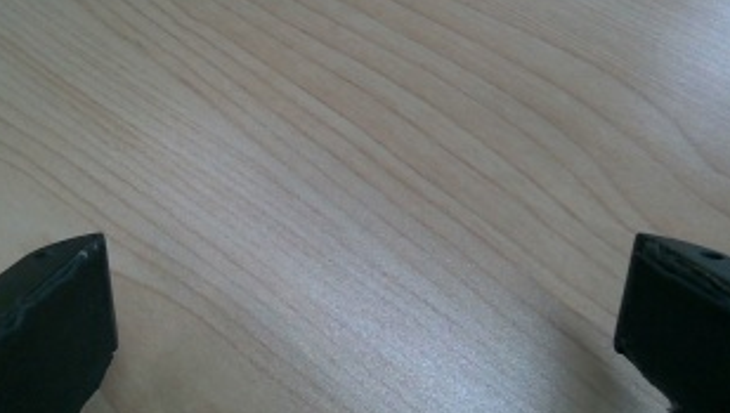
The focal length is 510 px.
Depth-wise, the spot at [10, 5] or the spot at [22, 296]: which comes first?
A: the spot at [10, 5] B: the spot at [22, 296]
B: the spot at [22, 296]
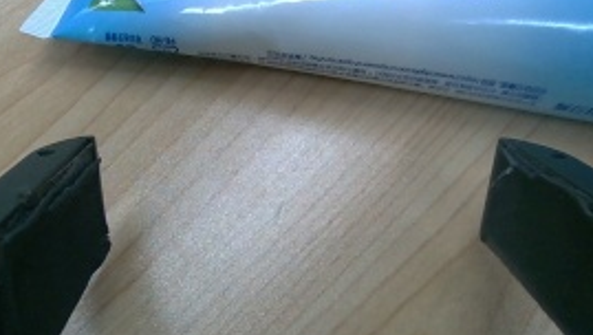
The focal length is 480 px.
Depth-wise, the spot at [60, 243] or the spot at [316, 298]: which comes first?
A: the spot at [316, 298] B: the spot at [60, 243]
B: the spot at [60, 243]
